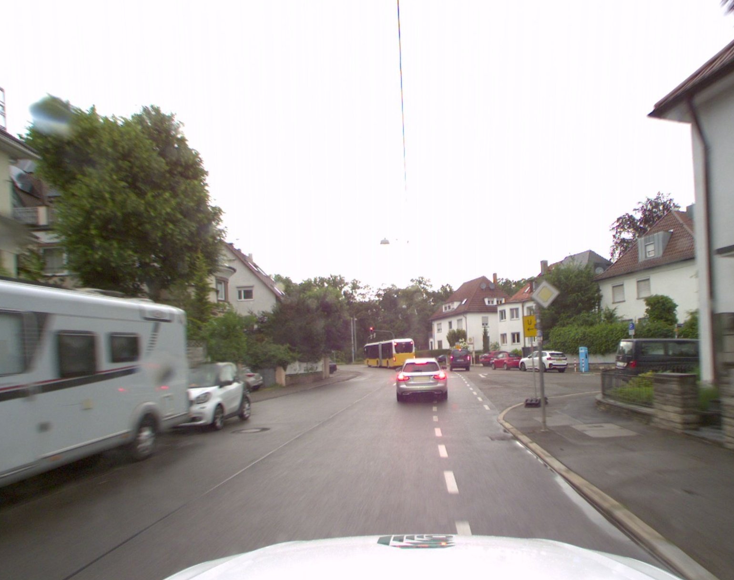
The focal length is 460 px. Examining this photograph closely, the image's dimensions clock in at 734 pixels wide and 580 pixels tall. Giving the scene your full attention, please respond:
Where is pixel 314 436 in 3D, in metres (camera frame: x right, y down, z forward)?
(-1.03, 2.92, 9.08)

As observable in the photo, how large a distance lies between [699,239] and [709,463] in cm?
580

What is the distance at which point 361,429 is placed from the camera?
33.1 feet

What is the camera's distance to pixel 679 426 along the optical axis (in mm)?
7165

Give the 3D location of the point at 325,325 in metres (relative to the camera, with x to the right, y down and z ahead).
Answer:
(-3.13, 2.95, 36.91)

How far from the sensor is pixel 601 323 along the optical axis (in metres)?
35.0

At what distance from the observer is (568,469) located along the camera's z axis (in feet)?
19.1

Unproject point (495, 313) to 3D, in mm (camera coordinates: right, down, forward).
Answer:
(19580, 3664, 68512)

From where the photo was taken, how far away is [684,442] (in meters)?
6.60

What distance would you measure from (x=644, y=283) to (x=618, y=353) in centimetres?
2095

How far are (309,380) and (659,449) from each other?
2845cm

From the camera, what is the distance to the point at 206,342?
65.5ft

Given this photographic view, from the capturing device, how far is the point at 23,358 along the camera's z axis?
5559mm

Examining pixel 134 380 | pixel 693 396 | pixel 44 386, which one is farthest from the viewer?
pixel 693 396

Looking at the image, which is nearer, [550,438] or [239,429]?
[550,438]

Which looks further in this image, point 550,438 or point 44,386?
point 550,438

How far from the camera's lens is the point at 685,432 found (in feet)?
22.8

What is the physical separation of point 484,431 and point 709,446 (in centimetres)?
425

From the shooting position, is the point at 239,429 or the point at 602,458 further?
the point at 239,429

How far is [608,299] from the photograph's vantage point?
38.5m

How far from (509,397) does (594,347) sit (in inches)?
856

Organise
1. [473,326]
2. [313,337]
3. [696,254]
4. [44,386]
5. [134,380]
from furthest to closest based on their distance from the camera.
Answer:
[473,326]
[313,337]
[696,254]
[134,380]
[44,386]

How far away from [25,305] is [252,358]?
2453cm
